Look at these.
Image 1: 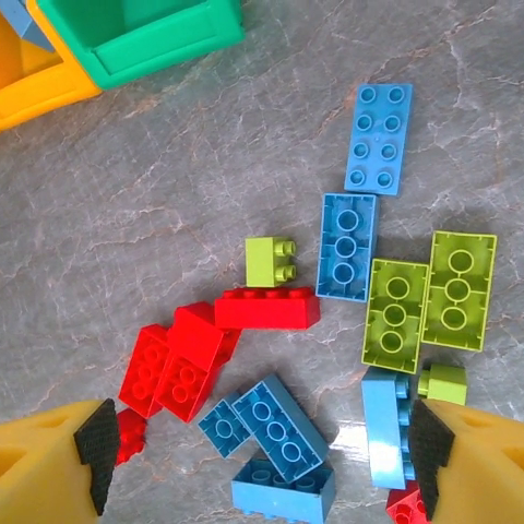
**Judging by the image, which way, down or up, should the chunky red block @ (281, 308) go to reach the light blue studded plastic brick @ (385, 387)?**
down

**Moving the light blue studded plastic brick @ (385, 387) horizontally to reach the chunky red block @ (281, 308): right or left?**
left

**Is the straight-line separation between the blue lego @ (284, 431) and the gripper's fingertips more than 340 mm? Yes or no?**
no

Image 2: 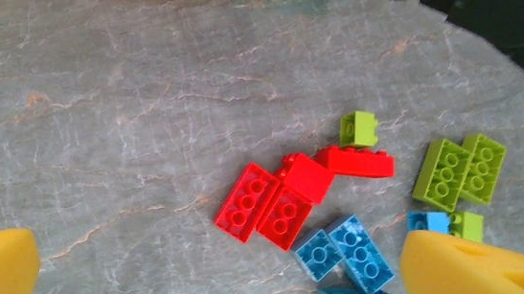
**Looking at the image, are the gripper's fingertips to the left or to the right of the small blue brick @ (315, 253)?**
left

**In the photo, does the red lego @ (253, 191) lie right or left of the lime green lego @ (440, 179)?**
left

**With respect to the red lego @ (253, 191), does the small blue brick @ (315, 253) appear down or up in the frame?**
down

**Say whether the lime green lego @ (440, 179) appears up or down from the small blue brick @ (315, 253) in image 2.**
up

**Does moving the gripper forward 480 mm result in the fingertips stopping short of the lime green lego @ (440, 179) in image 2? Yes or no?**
no

